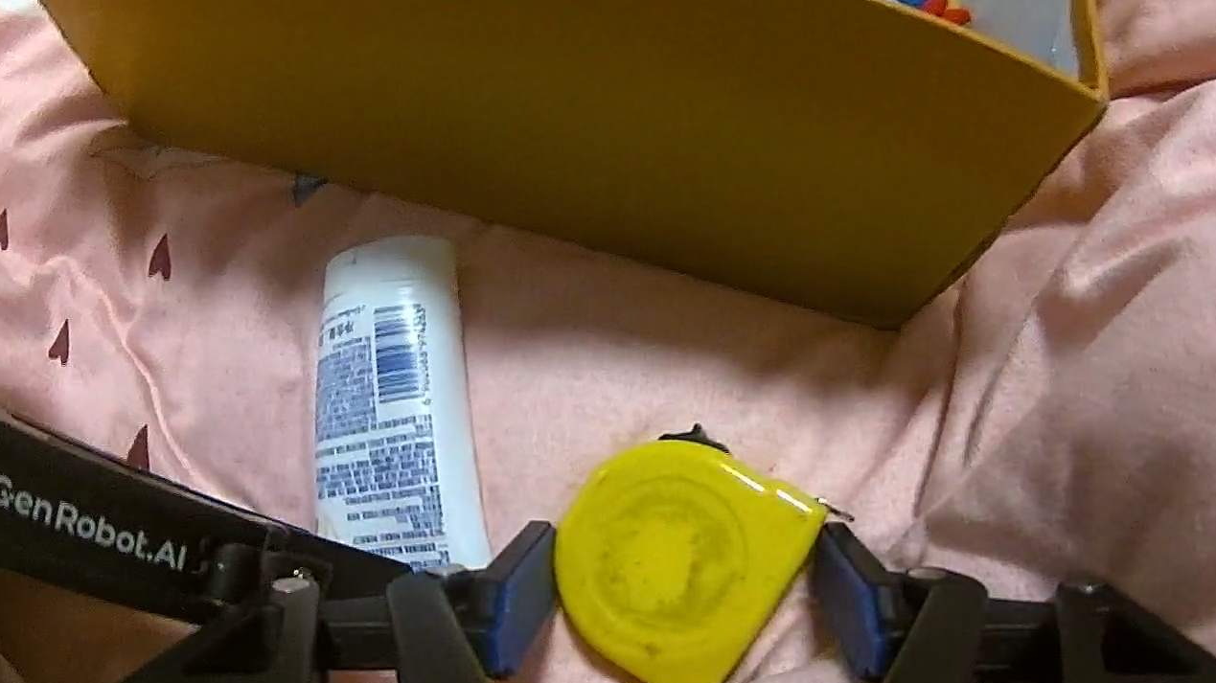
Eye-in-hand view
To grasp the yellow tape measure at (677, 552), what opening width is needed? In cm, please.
4.4 centimetres
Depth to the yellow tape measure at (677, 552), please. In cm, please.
13.4 centimetres
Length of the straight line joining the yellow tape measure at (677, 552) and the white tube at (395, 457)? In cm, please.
7.8 centimetres
